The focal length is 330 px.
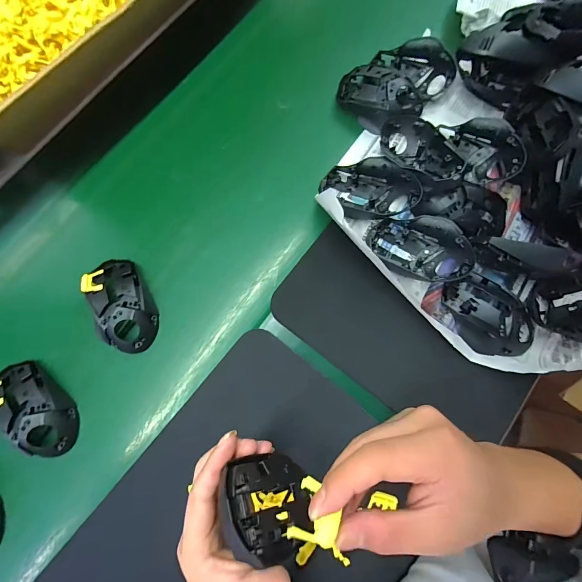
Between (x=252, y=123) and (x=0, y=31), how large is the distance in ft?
0.941

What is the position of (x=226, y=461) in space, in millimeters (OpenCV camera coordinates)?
(-44, 115, 223)

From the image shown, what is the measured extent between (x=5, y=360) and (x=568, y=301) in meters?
0.748

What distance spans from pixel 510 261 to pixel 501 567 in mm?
272

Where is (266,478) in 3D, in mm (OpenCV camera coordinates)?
(-17, 129, 226)

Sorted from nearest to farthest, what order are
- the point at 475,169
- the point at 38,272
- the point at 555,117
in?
the point at 555,117
the point at 475,169
the point at 38,272

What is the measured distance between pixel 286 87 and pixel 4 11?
0.328 meters

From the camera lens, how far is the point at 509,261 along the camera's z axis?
0.352 metres

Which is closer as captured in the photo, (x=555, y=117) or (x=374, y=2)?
(x=555, y=117)

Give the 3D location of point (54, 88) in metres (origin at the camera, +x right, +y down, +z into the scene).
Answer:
(-0.303, -0.259, 0.421)

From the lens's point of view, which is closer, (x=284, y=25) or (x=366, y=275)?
(x=366, y=275)

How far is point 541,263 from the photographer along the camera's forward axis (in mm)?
343

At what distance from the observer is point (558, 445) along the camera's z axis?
712mm

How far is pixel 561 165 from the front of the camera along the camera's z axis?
0.350 meters

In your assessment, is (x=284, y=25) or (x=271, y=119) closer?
(x=271, y=119)

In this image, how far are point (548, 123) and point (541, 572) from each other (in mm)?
407

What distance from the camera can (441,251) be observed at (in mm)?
397

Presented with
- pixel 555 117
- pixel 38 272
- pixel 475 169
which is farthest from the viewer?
pixel 38 272

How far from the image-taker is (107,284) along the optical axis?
391 millimetres

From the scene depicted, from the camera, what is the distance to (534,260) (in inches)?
13.50

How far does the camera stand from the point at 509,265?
0.359 metres

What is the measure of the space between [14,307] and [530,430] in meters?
1.043

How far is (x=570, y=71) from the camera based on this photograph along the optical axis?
0.354 meters
